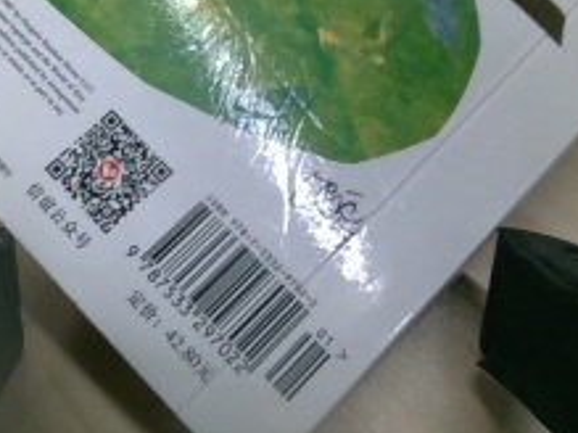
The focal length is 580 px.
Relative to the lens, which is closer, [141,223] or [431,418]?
[141,223]

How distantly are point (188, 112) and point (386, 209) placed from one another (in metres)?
0.033

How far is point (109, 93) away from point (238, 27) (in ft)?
0.076

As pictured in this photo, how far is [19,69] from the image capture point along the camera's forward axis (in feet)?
0.297

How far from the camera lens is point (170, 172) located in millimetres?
84

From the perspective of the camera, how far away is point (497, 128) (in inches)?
3.71

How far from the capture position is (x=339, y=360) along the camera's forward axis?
0.082 meters

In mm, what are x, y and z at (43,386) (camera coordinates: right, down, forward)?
(-47, 32, 103)

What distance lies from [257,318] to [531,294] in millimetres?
36

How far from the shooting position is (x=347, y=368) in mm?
82

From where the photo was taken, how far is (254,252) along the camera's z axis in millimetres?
83

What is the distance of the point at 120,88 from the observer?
86 millimetres

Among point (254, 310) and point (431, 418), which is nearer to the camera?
point (254, 310)

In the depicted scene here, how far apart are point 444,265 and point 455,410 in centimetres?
3.2

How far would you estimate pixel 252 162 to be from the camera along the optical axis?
8.6cm

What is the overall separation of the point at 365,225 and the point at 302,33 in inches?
1.27

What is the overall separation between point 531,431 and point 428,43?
0.068 meters

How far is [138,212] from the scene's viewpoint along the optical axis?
82mm

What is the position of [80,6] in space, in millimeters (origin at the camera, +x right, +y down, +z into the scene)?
(-34, -34, 89)

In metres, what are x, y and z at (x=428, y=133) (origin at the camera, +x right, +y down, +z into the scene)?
(0.021, -0.013, 0.092)
